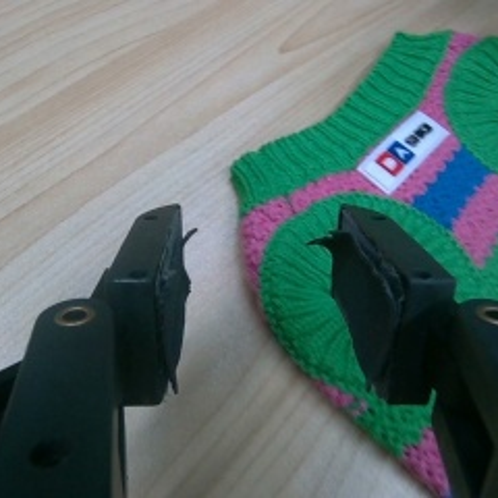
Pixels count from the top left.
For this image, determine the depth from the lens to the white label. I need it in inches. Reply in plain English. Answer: Relative to the camera, the white label sits at a depth of 6.1 inches.
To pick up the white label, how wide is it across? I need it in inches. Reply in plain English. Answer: The physical width of the white label comes out to 0.6 inches.
